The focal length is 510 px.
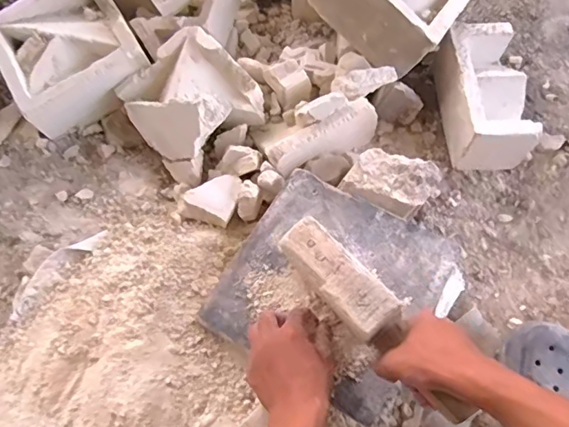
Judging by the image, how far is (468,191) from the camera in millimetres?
764

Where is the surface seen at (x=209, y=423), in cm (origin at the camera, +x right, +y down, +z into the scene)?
(-8.4, 23.7, 57.6)

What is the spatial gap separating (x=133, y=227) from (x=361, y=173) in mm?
326

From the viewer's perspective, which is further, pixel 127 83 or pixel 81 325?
pixel 127 83

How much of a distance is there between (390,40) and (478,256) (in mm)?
334

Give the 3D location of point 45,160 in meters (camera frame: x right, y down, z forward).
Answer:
(-0.373, -0.082, 0.796)

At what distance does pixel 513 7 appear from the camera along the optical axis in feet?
2.886

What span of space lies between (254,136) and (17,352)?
1.436 feet

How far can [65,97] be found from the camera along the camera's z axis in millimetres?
744

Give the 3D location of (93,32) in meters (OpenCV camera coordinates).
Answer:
(-0.293, -0.277, 0.783)

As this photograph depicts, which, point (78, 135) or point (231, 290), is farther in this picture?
point (78, 135)

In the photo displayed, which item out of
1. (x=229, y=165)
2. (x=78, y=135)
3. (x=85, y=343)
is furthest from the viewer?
(x=78, y=135)

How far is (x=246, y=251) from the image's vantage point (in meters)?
0.653

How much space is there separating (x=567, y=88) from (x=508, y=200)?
23.1 centimetres

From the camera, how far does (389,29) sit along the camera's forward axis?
28.71 inches

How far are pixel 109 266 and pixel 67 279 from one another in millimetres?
62

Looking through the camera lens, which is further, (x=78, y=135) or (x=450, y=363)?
(x=78, y=135)

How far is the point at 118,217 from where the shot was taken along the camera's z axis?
29.11 inches

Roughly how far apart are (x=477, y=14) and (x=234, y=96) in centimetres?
46.8

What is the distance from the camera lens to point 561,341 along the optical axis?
591 mm

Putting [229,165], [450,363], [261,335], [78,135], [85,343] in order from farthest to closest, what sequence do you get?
[78,135] > [229,165] > [85,343] > [261,335] > [450,363]

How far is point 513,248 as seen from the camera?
722 mm

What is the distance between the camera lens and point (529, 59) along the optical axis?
840mm
